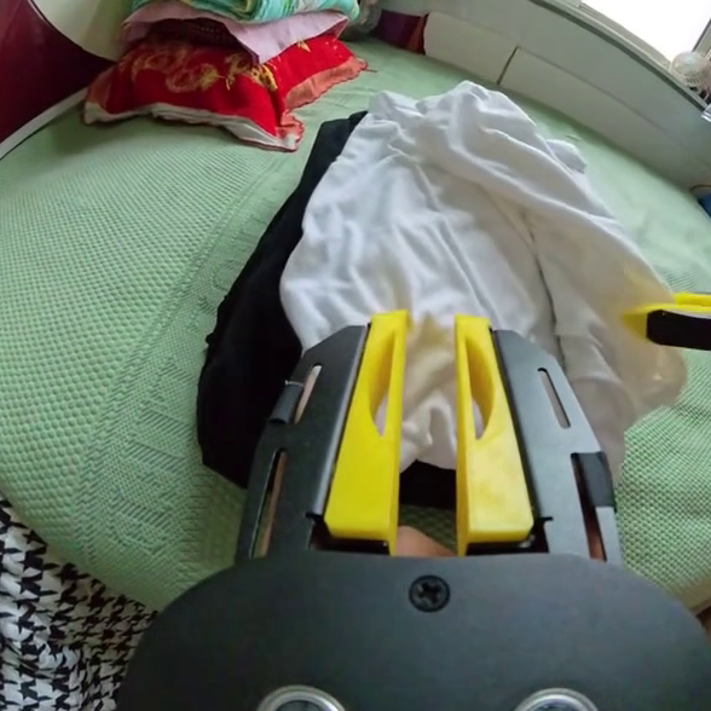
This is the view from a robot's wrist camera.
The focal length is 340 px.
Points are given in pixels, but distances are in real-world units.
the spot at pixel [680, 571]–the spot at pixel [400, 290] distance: 14.1 inches
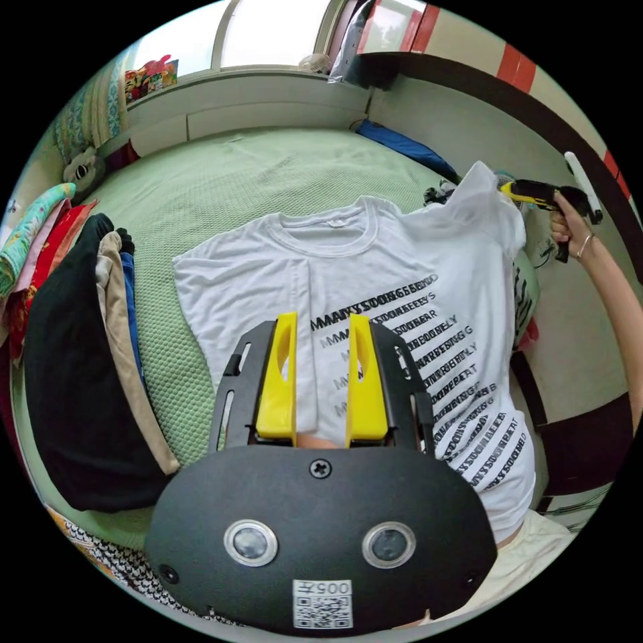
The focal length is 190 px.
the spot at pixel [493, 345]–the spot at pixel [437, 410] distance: 6.2 inches
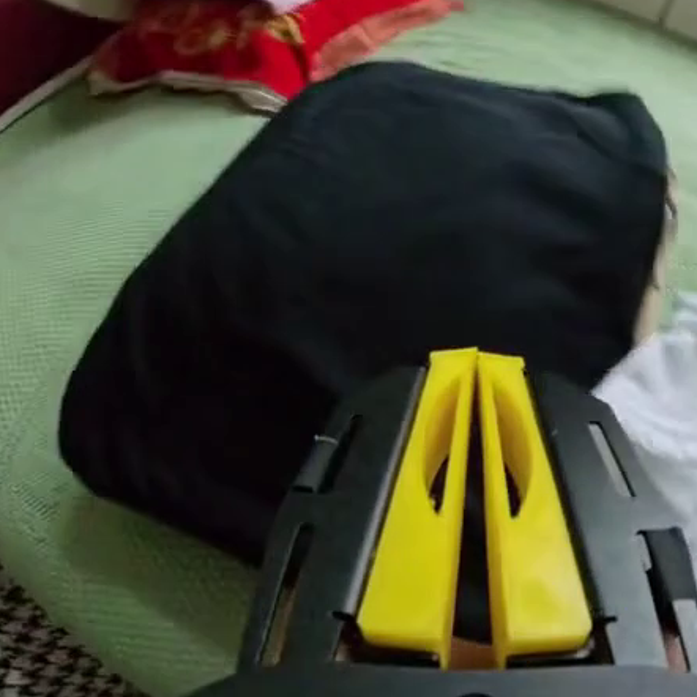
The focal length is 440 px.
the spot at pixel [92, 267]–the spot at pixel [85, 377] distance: 6.8 inches
